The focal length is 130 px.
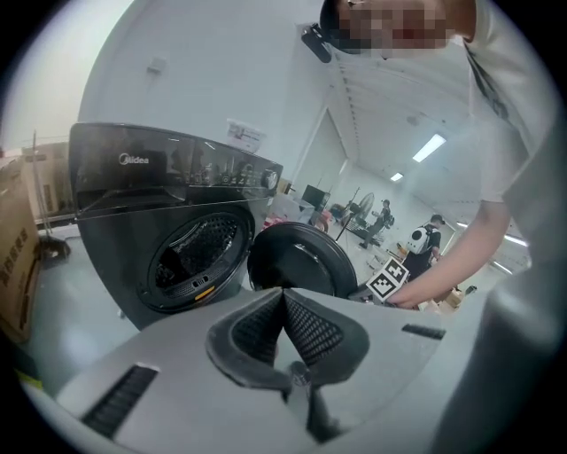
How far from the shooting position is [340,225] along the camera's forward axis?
189.24 inches

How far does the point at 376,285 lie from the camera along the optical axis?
26.9cm

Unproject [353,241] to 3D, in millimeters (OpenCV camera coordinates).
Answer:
(2286, 573, 3897)

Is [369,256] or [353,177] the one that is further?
[353,177]

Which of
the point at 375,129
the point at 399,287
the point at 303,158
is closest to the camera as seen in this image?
the point at 399,287

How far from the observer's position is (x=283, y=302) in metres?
0.093

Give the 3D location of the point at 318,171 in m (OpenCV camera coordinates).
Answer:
(0.944, -1.308, 3.151)

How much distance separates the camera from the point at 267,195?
52.2 cm

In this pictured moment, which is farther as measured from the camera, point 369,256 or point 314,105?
point 369,256

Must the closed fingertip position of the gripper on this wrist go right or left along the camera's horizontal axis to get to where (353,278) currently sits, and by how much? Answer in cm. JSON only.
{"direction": "right", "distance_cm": 23.4}

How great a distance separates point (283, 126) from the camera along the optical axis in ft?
4.356

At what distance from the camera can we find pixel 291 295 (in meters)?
0.089

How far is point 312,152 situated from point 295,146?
0.859 meters

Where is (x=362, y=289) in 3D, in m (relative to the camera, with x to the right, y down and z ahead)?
(0.240, 0.193, 0.331)

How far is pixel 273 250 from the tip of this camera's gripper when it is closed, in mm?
440

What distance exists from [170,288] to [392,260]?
2.320 ft

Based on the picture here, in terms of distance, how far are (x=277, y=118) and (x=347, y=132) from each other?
9.076 feet

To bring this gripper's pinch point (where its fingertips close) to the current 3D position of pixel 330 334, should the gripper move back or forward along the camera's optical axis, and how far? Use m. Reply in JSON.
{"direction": "back", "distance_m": 0.055}

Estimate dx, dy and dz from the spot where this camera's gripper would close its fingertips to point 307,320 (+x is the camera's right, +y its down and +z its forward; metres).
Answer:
(0.008, 0.006, -0.040)

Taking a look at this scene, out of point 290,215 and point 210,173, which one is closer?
point 210,173

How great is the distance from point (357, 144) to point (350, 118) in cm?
162.4

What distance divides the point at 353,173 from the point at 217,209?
19.542ft

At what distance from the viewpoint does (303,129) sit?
1.616 m

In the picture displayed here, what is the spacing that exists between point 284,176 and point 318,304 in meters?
2.015

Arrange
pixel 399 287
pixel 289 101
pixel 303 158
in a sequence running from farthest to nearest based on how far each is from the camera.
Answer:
pixel 303 158 > pixel 289 101 > pixel 399 287

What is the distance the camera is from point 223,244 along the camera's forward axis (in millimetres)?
571

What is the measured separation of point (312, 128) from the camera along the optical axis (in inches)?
69.04
